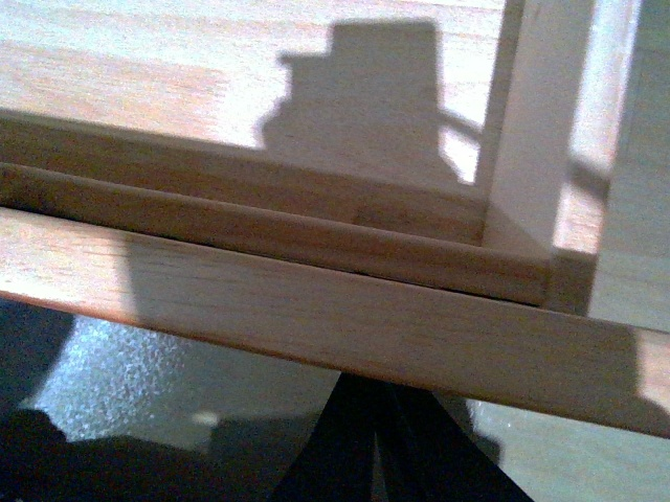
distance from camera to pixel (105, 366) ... 0.496 meters
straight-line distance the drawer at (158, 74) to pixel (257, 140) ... 0.056 meters
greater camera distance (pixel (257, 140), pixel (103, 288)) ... Pixel (257, 140)
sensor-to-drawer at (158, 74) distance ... 0.183 meters
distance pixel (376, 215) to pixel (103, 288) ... 0.111 meters
